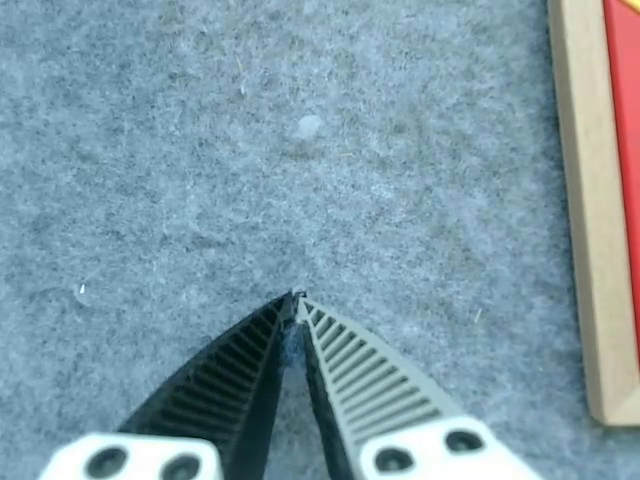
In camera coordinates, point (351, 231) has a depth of 13.3 cm.
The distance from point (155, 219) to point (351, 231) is 6.1 cm.
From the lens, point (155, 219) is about 14.2 cm away.
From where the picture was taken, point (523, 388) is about 12.5 cm away.
